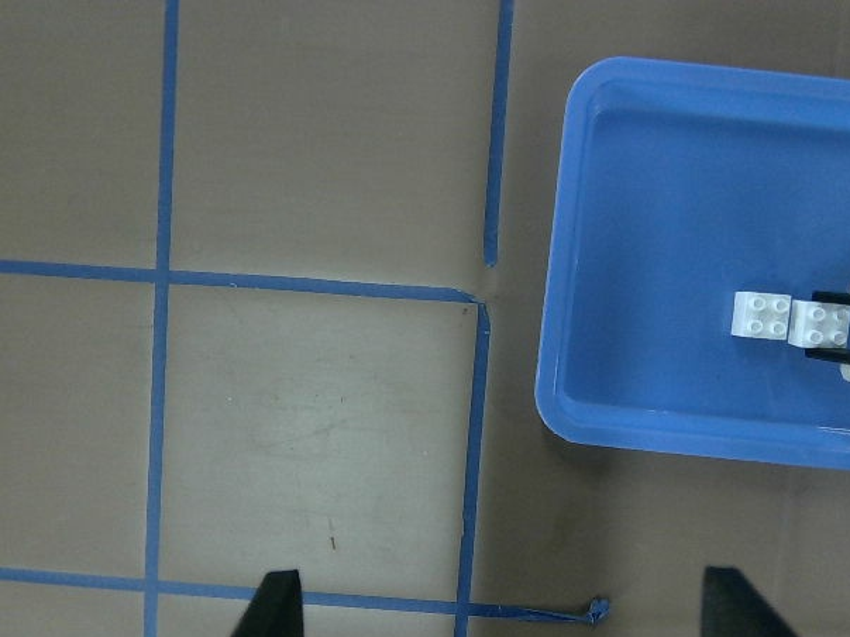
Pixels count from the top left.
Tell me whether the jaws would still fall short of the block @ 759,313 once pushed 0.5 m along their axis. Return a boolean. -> False
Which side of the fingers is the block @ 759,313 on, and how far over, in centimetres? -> 20.1 right
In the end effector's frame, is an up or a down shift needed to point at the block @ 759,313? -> up
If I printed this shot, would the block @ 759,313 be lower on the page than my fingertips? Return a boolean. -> False
